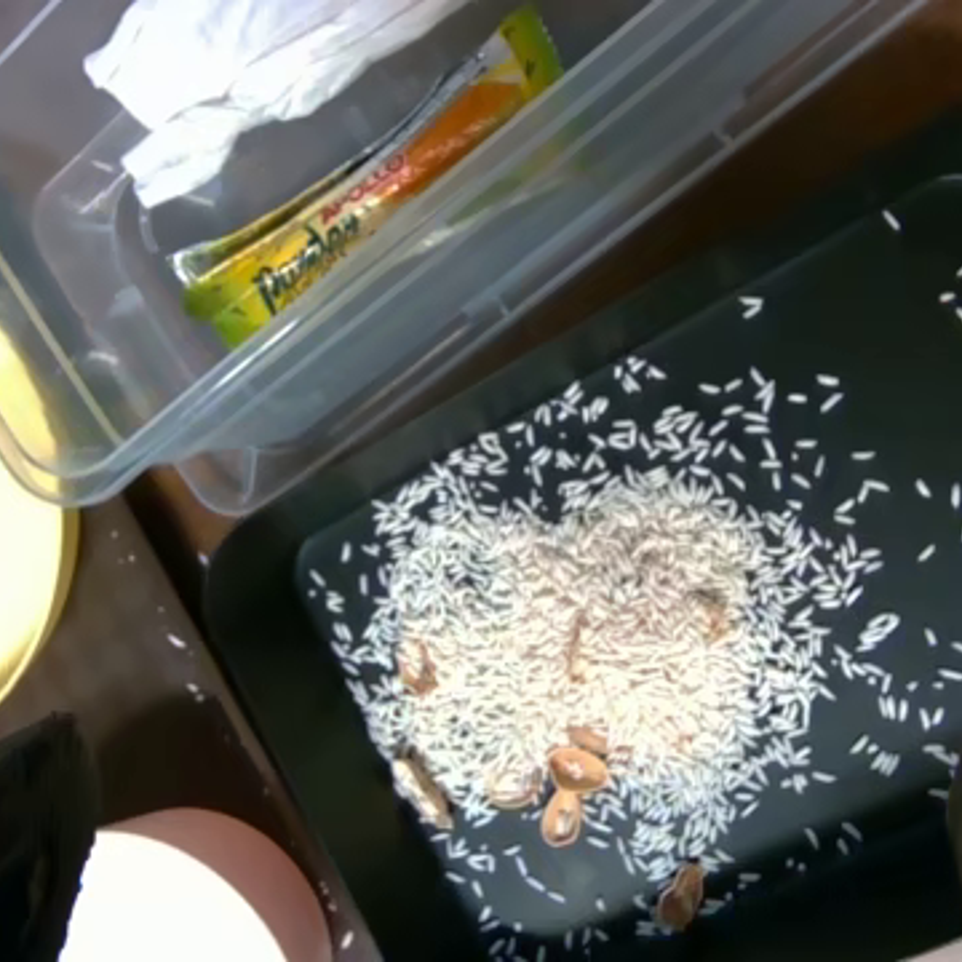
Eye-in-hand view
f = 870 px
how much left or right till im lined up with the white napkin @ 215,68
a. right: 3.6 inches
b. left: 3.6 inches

b

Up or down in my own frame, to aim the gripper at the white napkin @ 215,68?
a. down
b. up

b

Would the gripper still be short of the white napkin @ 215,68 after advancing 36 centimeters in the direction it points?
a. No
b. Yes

a

